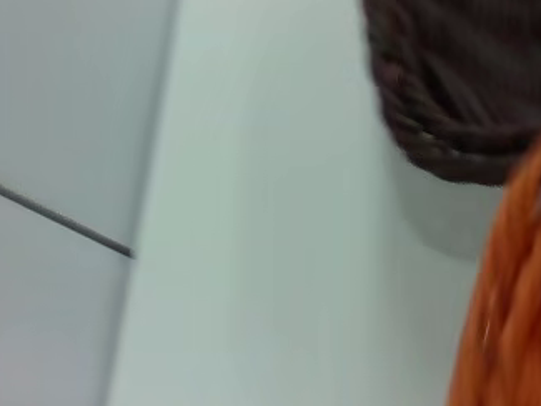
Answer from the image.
more remote of pixel column 212, row 4 and pixel column 263, row 273: pixel column 212, row 4
distant one of pixel column 173, row 94, pixel column 390, row 175: pixel column 173, row 94
pixel column 152, row 92 depth from viewpoint (meters): 0.612
nearer the camera, pixel column 295, row 383 or pixel column 82, row 203: pixel column 295, row 383
